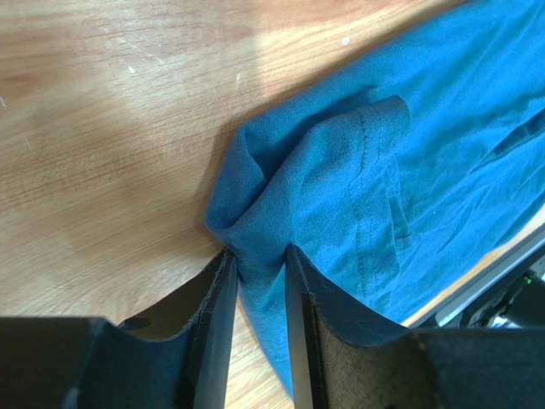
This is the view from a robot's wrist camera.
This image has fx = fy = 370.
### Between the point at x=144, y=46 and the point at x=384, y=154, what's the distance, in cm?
It's about 10.4 centimetres.

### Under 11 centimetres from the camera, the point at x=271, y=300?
No

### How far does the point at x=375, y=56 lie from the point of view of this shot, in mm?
About 141 millimetres.

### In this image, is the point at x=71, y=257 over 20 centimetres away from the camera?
No

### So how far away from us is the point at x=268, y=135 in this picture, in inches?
I'd estimate 5.1 inches.

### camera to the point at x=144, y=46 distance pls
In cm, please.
Close to 9.7 centimetres.

